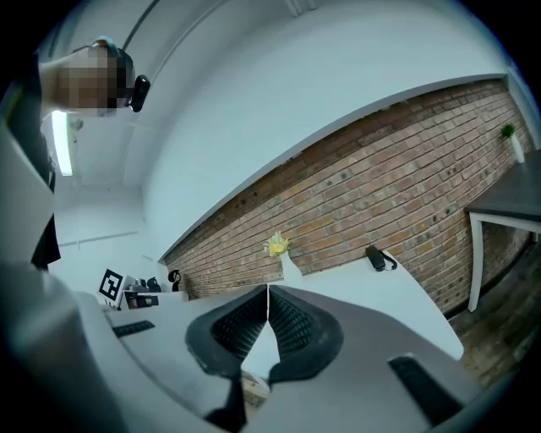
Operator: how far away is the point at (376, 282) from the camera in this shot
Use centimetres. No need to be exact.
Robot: Roughly 36 cm from the viewpoint.
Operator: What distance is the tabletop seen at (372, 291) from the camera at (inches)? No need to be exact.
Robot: That's 13 in.
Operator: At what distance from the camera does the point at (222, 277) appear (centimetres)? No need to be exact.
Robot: It's about 110 cm away.
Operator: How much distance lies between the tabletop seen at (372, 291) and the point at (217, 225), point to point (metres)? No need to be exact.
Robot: Somewhere around 1.10 m.
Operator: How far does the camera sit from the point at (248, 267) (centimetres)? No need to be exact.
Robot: Estimated at 94 cm.
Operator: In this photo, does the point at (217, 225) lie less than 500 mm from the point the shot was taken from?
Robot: no
